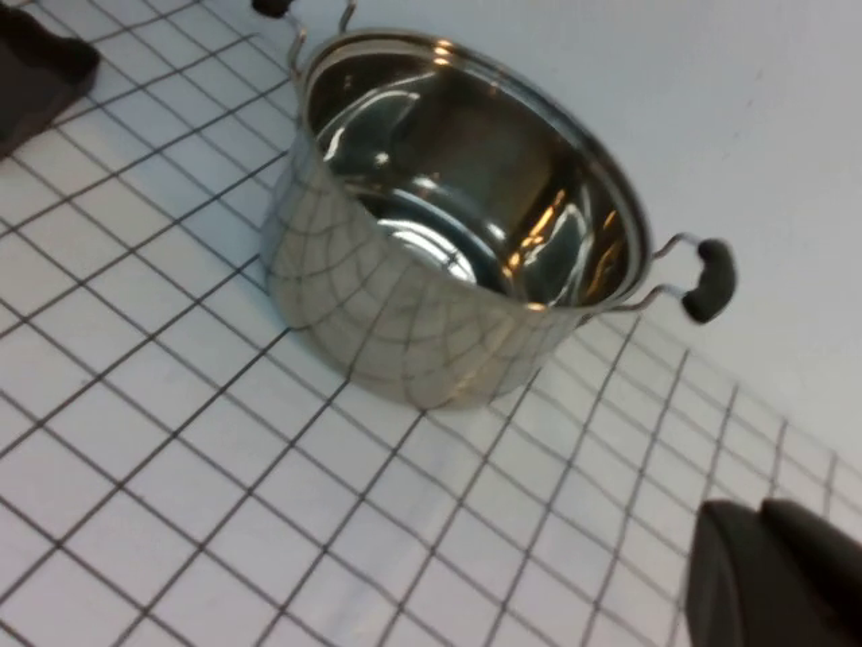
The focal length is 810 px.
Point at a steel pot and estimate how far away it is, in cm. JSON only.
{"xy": [453, 223], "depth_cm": 60.2}
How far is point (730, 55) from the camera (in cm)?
52.6
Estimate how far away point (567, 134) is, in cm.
55.6
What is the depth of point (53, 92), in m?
0.523
